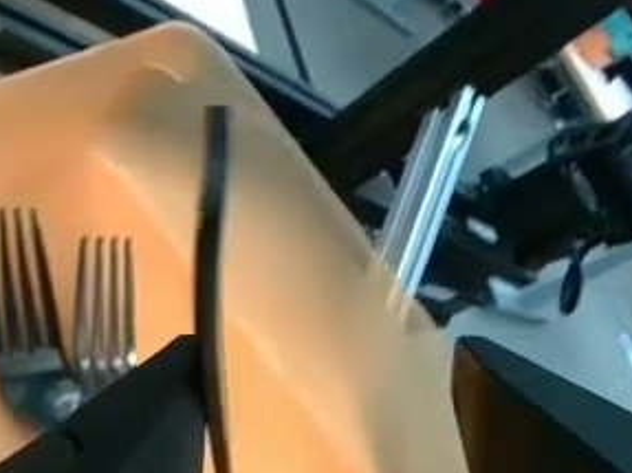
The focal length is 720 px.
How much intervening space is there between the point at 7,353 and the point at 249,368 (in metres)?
0.104

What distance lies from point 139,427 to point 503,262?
1.614 feet

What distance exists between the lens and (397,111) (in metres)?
0.349

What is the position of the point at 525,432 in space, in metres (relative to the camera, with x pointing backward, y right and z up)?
(-0.084, 0.024, -0.023)

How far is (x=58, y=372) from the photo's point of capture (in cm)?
20.7

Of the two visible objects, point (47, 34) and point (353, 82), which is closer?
point (47, 34)

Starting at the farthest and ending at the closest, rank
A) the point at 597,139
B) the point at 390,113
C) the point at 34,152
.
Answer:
the point at 597,139 > the point at 390,113 > the point at 34,152

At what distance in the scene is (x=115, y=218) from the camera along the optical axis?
0.856 ft

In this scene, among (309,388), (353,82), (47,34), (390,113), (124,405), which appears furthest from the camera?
(353,82)

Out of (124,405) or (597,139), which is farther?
(597,139)

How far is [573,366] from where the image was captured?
9.906 ft

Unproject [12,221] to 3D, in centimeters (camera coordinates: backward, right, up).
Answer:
(-22.2, -9.7, 0.5)

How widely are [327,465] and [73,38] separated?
0.635ft

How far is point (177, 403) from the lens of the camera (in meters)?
0.081

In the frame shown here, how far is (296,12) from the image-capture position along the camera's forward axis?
2847 millimetres

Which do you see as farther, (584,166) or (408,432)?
(584,166)

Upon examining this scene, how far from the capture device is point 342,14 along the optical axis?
327.4 centimetres

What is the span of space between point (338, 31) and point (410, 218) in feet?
9.506

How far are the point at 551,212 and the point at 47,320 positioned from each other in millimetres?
418

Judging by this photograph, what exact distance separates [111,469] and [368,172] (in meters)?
0.309

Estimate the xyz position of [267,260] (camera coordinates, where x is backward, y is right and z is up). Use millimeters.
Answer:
(-282, -20, -10)

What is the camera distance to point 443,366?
27.4cm

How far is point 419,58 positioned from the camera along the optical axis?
344mm
